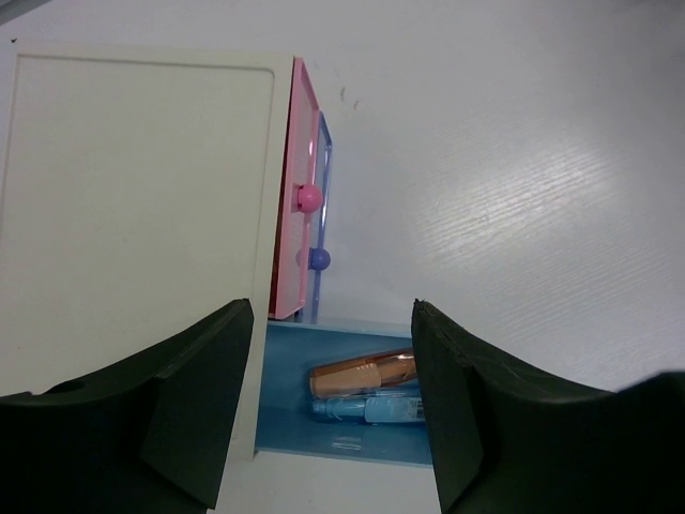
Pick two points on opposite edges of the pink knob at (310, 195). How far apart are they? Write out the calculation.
Physical size ≈ 1.8 cm
Edges: (310, 184), (310, 212)
Size in the image = 212 − 184 = 28 px
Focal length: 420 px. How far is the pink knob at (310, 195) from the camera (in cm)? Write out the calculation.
Depth = focal length × physical size / size in the image = 420 × 1.8 / 28 = 27.0 cm
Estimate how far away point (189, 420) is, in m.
0.095
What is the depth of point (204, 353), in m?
0.105
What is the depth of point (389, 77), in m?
0.391
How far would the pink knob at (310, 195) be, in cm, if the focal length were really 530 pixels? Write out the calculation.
Depth = focal length × physical size / size in the image = 530 × 1.8 / 28 = 34.1 cm
